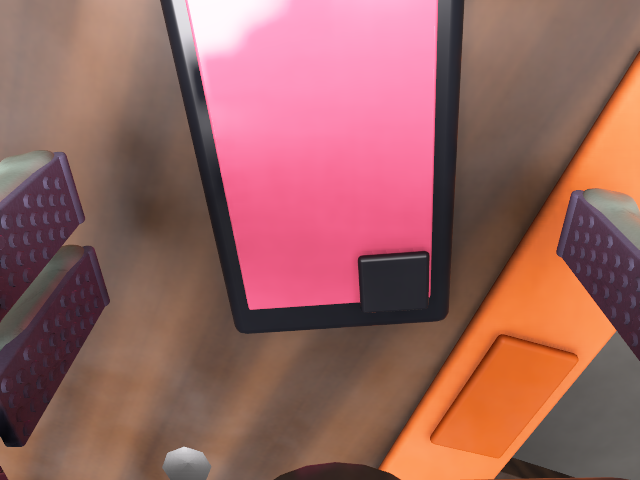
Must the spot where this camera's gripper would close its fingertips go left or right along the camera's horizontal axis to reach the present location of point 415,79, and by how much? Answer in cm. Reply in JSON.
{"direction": "right", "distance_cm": 2.3}

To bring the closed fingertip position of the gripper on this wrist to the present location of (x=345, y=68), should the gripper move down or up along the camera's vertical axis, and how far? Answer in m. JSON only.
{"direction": "up", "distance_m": 0.040}

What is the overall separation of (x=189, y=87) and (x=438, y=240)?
0.277 ft

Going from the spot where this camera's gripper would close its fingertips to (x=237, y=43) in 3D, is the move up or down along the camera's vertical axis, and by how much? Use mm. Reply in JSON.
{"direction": "up", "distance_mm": 45}

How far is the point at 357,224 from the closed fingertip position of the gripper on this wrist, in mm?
25

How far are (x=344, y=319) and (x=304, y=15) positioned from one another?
3.81 inches

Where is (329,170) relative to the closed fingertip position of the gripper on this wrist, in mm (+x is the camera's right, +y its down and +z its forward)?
(1, -16, 14)

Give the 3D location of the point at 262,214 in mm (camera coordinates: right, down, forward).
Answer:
(-17, -8, 154)

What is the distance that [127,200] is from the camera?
6.45 inches

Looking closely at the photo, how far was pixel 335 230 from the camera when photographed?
0.514 feet

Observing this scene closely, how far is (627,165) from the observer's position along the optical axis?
0.493ft

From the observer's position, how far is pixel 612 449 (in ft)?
4.41

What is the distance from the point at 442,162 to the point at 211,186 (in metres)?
0.07

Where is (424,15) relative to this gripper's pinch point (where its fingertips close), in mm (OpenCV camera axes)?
(24, -50, -8)

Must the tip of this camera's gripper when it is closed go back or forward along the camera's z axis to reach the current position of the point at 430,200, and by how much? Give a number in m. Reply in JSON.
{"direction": "forward", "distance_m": 0.018}

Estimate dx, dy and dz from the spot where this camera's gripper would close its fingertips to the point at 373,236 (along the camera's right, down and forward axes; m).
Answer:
(0.015, 0.002, 0.025)

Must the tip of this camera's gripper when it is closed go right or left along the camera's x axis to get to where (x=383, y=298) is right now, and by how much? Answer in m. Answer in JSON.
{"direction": "right", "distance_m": 0.019}

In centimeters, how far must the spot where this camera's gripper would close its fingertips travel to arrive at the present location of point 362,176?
2.3

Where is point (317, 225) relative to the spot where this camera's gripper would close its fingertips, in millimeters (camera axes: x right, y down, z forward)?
(-2, -1, 23)

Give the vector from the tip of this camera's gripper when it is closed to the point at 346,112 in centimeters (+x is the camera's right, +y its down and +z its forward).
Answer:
(0.6, -3.0, 0.5)
